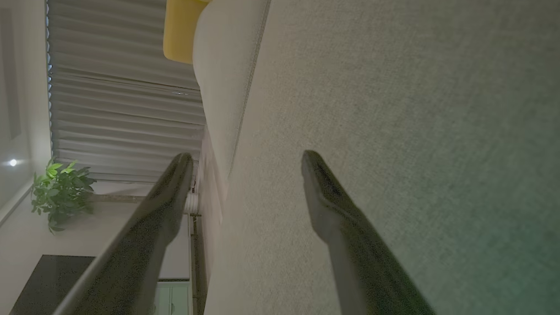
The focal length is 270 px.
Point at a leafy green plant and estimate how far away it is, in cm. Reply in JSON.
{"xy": [60, 191], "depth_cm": 312.3}
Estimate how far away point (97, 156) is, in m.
3.923
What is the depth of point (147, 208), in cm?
7.9
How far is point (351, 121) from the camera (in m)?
0.163
